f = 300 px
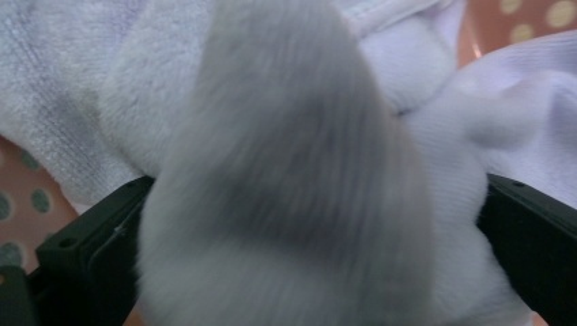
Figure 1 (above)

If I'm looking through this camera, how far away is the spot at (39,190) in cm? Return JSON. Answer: {"value_cm": 8.7}
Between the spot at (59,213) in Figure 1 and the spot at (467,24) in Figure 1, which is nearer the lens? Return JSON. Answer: {"value": "spot at (59,213) in Figure 1"}
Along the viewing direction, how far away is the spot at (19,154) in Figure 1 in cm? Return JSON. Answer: {"value_cm": 8.1}
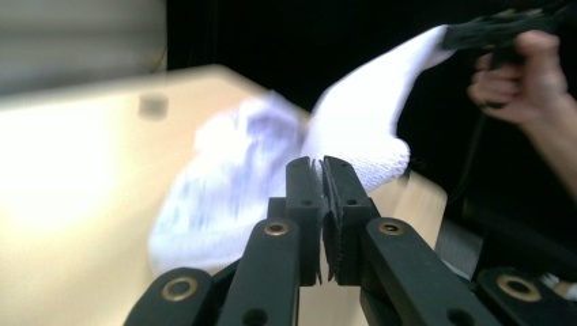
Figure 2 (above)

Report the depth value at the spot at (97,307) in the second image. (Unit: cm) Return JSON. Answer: {"value_cm": 24.3}
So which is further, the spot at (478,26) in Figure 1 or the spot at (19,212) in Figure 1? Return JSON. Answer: {"value": "spot at (478,26) in Figure 1"}
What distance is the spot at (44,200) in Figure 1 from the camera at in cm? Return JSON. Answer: {"value_cm": 8.6}
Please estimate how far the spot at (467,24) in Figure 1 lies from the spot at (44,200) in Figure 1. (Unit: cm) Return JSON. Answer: {"value_cm": 17.7}
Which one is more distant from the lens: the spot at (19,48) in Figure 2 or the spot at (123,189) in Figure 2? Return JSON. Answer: {"value": "spot at (19,48) in Figure 2"}
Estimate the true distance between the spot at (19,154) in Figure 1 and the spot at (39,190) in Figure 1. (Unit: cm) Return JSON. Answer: {"value_cm": 1.2}
